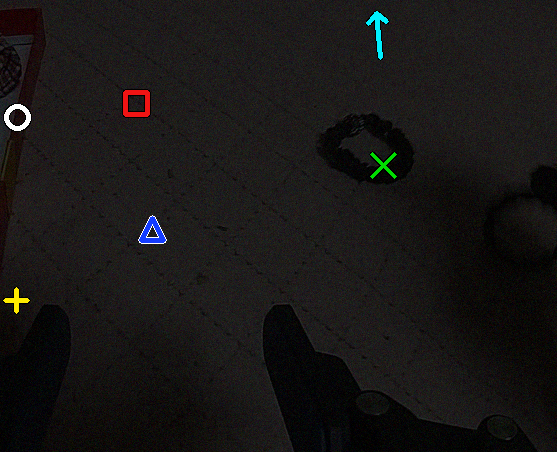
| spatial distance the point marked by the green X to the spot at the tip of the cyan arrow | 7.3 inches |
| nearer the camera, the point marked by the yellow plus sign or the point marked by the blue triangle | the point marked by the yellow plus sign |
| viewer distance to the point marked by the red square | 10.0 inches |
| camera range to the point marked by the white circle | 7.9 inches |
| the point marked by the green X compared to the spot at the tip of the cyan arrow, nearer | the point marked by the green X |
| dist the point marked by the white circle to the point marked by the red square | 2.9 inches |
